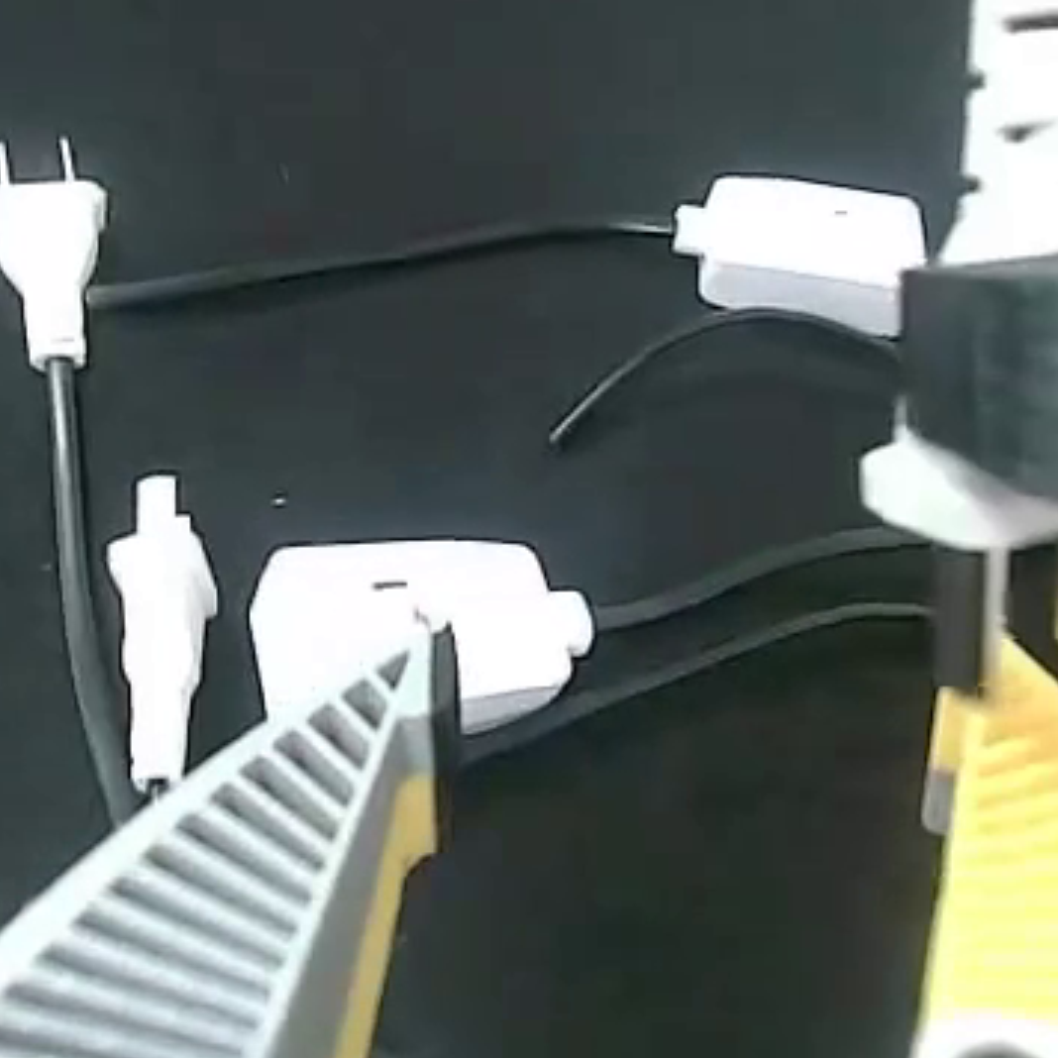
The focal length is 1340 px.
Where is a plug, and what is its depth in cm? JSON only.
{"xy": [156, 566], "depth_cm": 20.7}
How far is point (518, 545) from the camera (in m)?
0.224
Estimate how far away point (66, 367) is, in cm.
24.3
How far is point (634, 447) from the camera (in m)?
0.268
